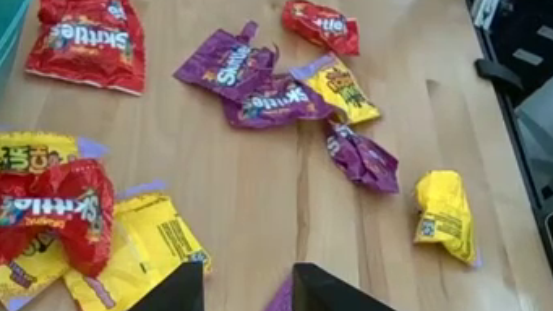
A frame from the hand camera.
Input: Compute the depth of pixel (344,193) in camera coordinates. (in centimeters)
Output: around 40.8cm
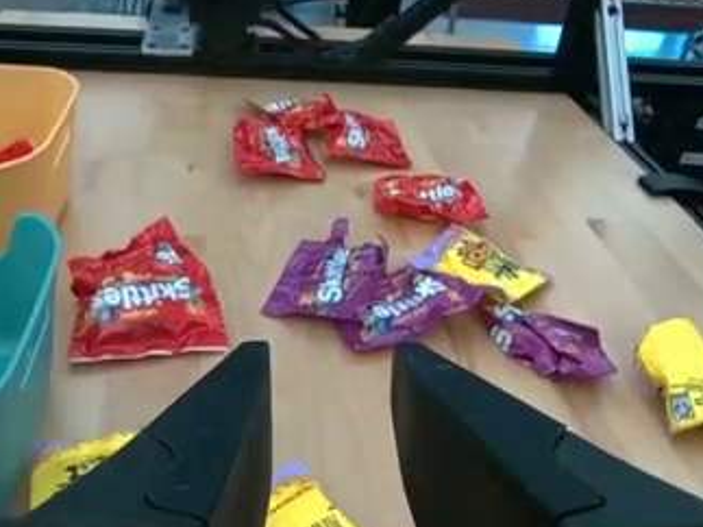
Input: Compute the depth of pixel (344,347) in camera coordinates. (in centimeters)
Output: around 39.2cm
